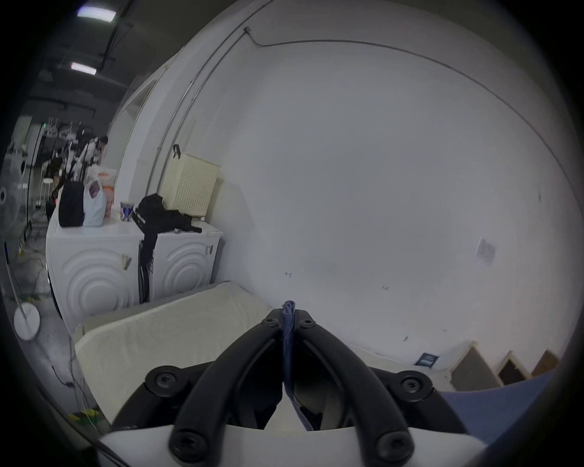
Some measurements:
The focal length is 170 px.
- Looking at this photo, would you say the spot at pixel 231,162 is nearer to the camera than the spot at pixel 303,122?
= no
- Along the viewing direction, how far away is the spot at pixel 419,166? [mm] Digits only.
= 881
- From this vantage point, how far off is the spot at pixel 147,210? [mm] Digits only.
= 879
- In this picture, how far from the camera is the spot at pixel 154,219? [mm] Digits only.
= 863
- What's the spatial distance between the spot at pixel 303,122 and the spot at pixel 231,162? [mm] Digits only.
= 718
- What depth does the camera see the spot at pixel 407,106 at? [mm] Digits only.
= 865
